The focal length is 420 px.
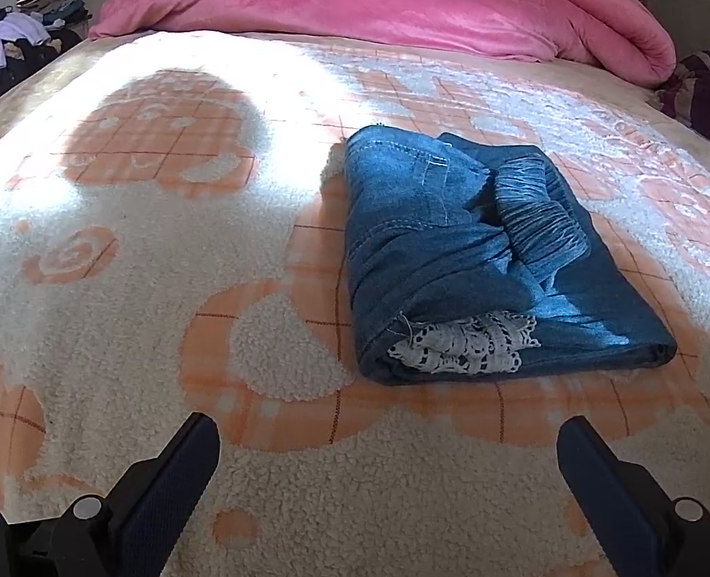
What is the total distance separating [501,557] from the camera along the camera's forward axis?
134 mm

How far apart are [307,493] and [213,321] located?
0.097 metres

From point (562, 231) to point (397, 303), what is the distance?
3.77 inches

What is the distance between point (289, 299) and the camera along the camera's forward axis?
0.219 metres

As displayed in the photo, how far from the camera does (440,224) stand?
0.196 m

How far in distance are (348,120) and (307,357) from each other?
0.916 feet

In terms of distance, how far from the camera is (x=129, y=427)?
155 mm

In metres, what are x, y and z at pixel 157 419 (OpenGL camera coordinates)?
(-0.086, -0.055, -0.161)

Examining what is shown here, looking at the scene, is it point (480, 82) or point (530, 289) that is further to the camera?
point (480, 82)

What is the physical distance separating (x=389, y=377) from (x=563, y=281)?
0.439 ft

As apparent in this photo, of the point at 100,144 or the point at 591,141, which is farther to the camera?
the point at 591,141

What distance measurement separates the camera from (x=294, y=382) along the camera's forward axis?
18.3 centimetres

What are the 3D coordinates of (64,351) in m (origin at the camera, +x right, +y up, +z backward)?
(-0.148, -0.030, -0.174)

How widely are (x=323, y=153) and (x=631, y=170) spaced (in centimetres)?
37.3

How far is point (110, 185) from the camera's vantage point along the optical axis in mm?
281

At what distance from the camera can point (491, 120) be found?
44.5 cm

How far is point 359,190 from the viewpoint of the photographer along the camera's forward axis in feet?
0.746

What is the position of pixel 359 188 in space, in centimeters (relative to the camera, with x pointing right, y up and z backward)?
(0.2, 5.5, -22.8)

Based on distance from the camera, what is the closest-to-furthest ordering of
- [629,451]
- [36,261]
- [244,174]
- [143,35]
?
[629,451]
[36,261]
[244,174]
[143,35]

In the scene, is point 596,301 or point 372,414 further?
point 596,301

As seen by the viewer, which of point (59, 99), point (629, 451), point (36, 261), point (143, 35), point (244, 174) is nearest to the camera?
point (629, 451)

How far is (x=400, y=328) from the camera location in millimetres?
168

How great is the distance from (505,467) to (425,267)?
94 millimetres
